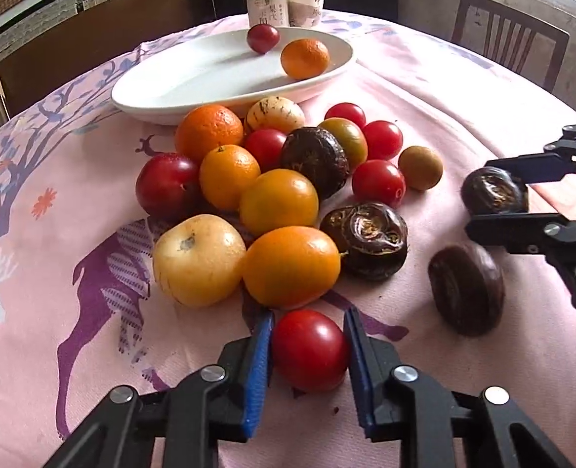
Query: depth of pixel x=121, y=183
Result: 202 mm.
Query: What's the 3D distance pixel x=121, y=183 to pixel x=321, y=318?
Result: 180 mm.
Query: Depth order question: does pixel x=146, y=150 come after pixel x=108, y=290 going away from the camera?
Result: Yes.
